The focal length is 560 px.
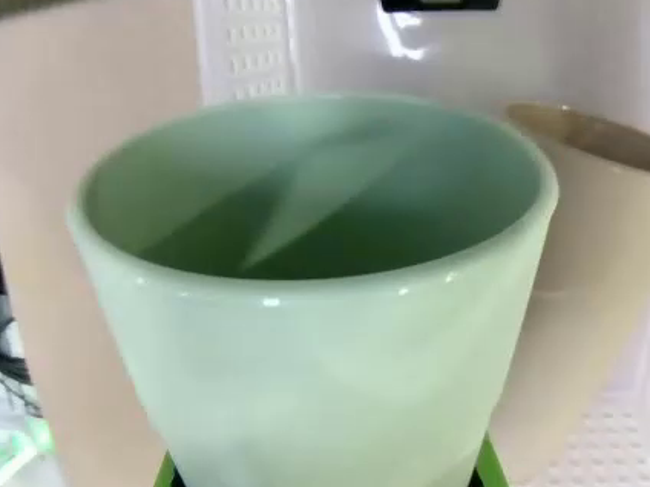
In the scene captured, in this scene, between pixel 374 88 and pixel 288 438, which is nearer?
pixel 288 438

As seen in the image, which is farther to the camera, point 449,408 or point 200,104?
point 200,104

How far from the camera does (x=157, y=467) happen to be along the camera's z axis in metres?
0.383

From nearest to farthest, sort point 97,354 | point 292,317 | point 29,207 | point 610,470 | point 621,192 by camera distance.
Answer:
point 292,317 < point 621,192 < point 610,470 < point 29,207 < point 97,354

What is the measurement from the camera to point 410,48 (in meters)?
0.236

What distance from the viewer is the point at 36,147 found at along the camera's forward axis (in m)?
0.301

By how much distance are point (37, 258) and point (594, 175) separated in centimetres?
32.7

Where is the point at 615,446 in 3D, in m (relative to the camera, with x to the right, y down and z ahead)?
(0.142, 0.100, 0.233)

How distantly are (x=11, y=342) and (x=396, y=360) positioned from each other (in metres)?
0.652

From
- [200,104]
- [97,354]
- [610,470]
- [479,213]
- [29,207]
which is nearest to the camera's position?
[479,213]

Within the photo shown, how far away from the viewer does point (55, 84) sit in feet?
0.927

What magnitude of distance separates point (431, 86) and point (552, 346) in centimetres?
12.9

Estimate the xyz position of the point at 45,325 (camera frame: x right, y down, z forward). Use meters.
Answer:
(-0.197, 0.057, 0.354)

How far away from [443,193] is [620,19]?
16.5 cm

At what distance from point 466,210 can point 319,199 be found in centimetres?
3.5

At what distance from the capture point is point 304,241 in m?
0.130

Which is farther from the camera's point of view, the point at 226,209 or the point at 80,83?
the point at 80,83

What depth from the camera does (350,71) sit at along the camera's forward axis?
9.68 inches

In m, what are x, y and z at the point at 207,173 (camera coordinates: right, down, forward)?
(-0.025, -0.015, 0.116)

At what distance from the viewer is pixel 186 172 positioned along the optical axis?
11.2 cm

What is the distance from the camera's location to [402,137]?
0.117 meters

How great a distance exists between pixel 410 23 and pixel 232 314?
205 millimetres

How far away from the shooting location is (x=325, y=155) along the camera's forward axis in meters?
0.123
